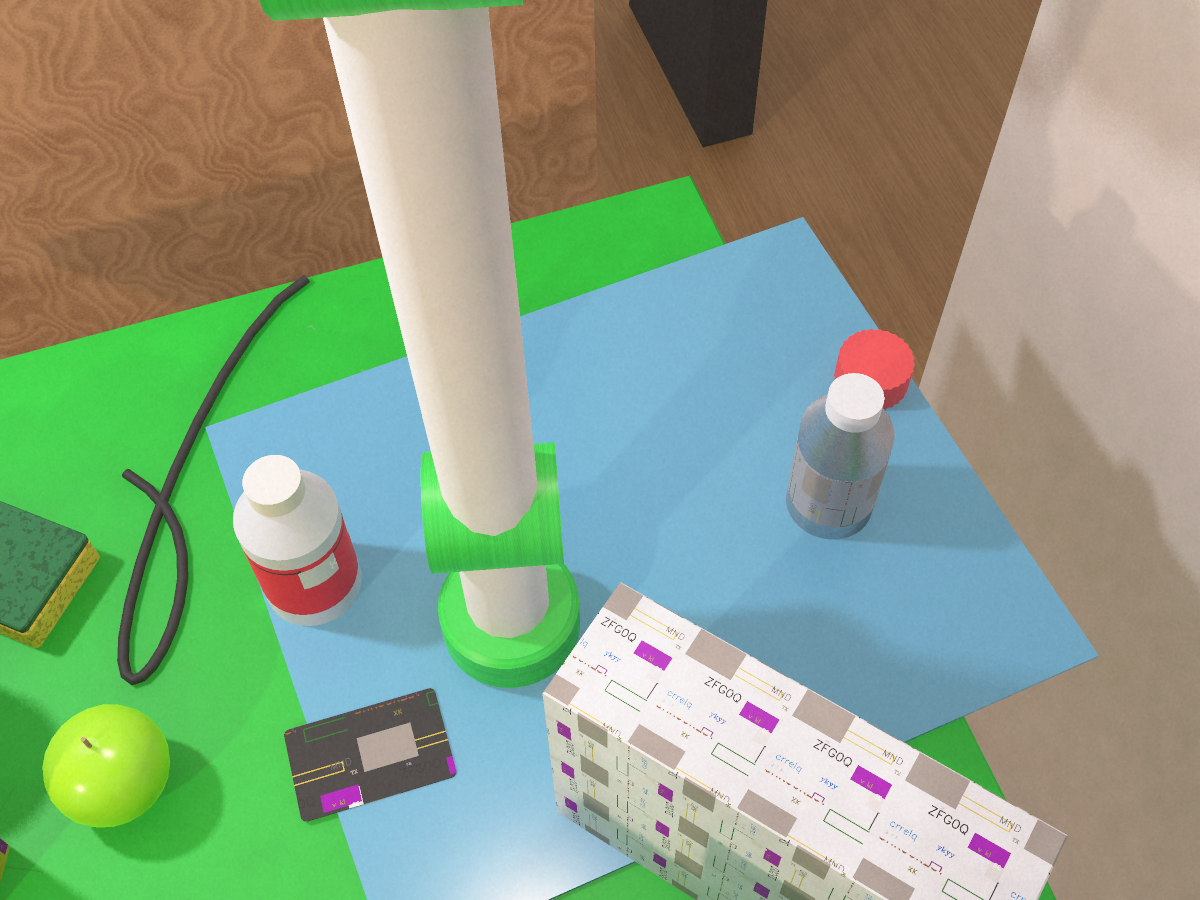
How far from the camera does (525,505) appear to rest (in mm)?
660

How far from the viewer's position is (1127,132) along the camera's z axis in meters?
0.937

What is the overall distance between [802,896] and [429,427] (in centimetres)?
26.4

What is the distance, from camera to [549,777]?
767mm

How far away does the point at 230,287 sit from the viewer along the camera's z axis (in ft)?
4.274

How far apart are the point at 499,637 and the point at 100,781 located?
0.217 metres

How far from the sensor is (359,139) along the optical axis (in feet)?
1.395

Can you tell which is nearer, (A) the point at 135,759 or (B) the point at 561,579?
(A) the point at 135,759

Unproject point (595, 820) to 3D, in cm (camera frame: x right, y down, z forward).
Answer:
(-0.2, 19.0, 72.5)

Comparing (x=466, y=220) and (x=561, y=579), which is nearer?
(x=466, y=220)

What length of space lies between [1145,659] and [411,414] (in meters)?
0.623

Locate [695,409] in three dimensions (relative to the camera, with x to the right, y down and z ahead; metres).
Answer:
(0.060, -0.026, 0.892)

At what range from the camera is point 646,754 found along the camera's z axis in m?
0.598

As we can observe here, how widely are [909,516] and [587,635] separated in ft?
0.974

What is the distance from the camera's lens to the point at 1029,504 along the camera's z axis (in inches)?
48.65

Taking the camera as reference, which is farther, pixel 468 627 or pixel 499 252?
pixel 468 627

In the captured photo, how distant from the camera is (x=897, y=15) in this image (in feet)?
7.982
